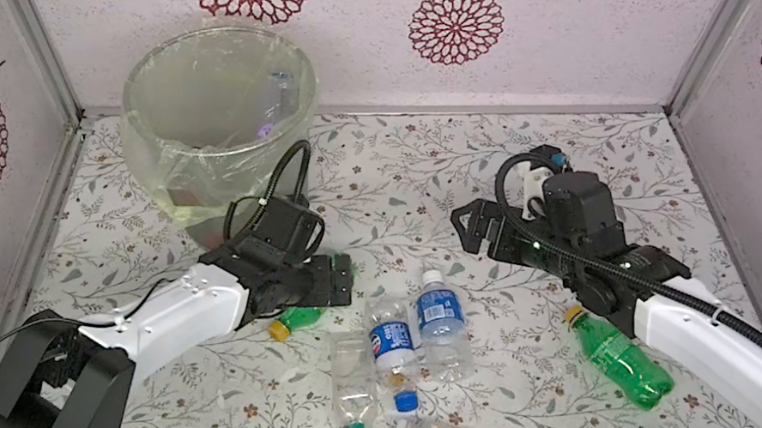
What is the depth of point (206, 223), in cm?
89.9
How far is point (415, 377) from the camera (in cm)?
89.7
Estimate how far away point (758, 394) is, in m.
0.484
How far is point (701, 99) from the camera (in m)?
1.221
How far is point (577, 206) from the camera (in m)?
0.639
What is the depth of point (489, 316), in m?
0.962
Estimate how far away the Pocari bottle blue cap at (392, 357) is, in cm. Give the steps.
Physical size ≈ 17.1 cm
Edges: (386, 297), (399, 417)
Apparent size = √((399 - 386)² + (417 - 297)²) = 121 px
Focal length ≈ 640 px
Distance = focal length · physical size / apparent size = 640 · 17.1 / 121 = 90.4 cm
